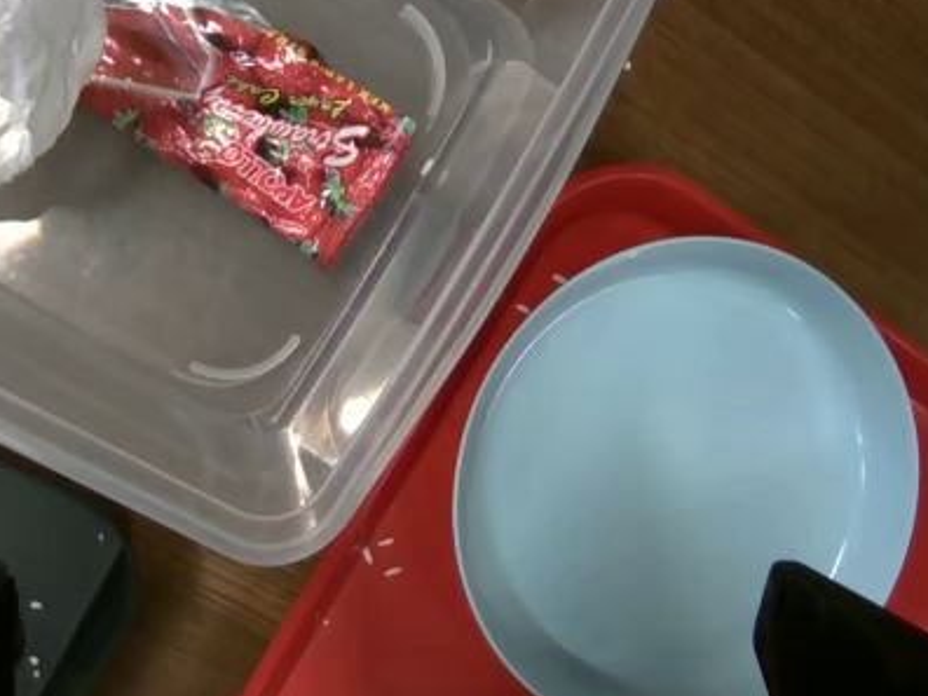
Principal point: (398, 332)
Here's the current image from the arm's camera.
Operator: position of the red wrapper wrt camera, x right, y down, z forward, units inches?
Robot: (-1.3, -2.4, 9.3)
